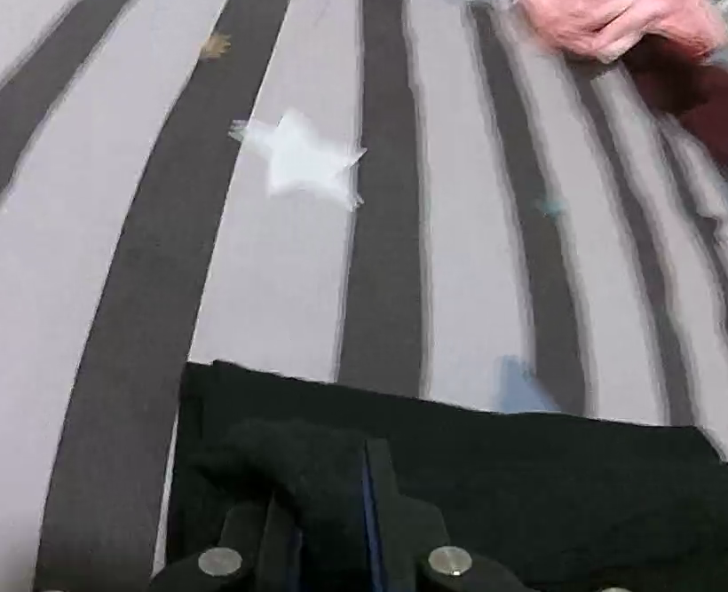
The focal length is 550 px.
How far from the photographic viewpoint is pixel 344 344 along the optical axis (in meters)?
0.237

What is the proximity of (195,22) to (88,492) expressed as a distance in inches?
11.41

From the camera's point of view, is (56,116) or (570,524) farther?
(56,116)

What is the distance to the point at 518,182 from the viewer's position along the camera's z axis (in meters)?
0.344

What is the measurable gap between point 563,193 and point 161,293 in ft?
0.894

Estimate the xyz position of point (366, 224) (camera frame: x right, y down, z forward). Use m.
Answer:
(0.001, -0.036, 0.275)

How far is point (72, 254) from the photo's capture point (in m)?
0.210

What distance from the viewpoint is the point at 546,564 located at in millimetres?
167

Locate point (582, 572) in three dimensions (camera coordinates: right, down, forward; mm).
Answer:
(81, 99, 167)

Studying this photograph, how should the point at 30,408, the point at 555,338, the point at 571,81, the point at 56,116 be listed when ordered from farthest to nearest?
the point at 571,81 → the point at 555,338 → the point at 56,116 → the point at 30,408

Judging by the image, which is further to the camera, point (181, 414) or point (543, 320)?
point (543, 320)

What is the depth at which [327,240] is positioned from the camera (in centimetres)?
26.1

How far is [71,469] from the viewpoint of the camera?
16.9cm

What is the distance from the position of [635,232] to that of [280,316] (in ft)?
0.927

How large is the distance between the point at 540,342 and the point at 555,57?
1.096ft

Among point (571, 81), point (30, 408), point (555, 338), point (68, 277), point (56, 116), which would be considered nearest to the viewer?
point (30, 408)

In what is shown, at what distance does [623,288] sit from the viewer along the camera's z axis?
1.092 ft

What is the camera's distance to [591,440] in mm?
235

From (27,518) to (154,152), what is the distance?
18.0cm

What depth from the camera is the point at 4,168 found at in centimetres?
21.6

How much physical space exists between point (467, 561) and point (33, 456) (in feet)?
0.535

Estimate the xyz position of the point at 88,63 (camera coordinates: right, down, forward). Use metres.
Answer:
(-0.158, -0.137, 0.266)

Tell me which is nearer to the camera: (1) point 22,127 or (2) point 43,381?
(2) point 43,381
